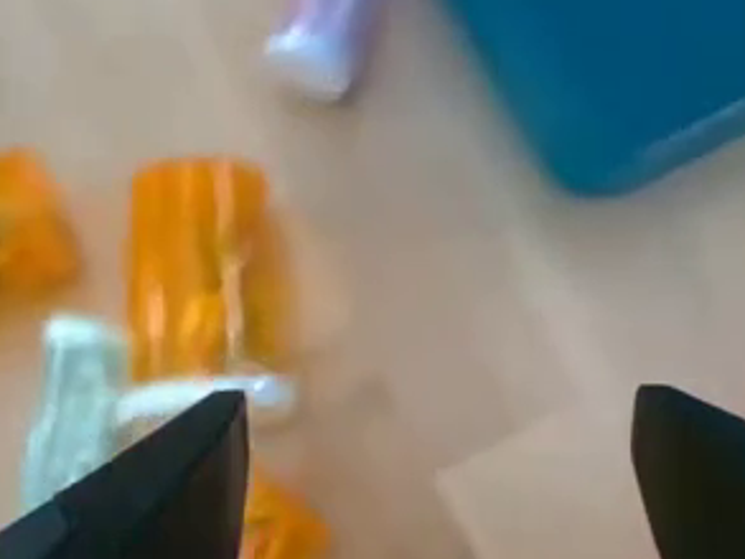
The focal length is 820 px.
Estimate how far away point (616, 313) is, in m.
0.234
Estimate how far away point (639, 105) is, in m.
0.247
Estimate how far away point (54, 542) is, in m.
0.064
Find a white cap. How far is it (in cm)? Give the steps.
Position in the image: (311, 62)
Opposite edges: (272, 38), (350, 85)
Span in the image = sqrt((350 - 272)^2 + (85 - 38)^2) = 91 px
True span: about 2.8 cm
Depth = focal length * true span / span in the image = 820 * 2.8 / 91 = 25.2 cm
